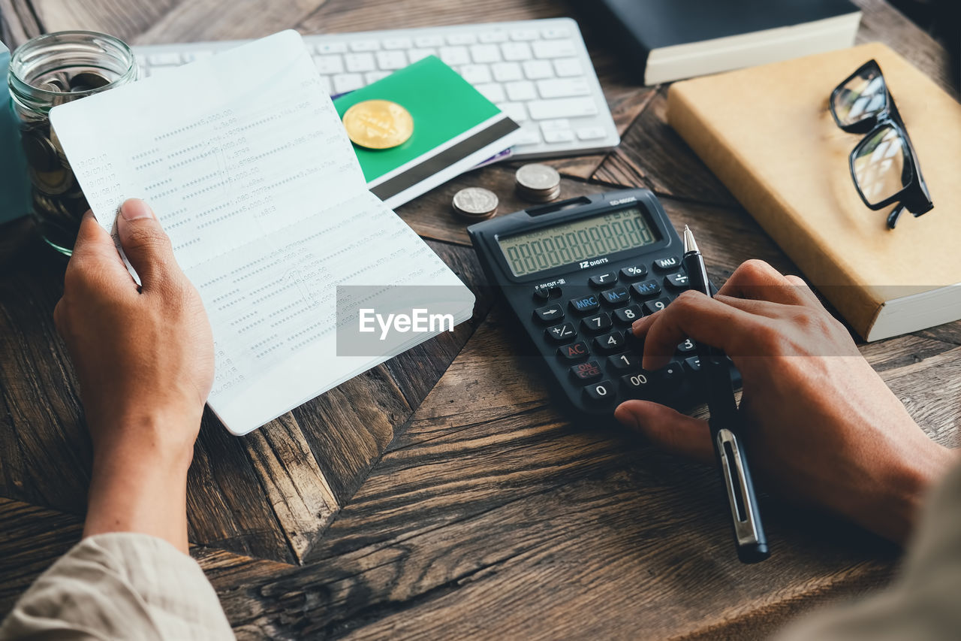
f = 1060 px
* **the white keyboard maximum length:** 286 millimeters
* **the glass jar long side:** 100 millimeters
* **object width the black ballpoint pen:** 12 millimeters
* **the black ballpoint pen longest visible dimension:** 144 millimeters
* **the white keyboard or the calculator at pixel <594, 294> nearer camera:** The calculator
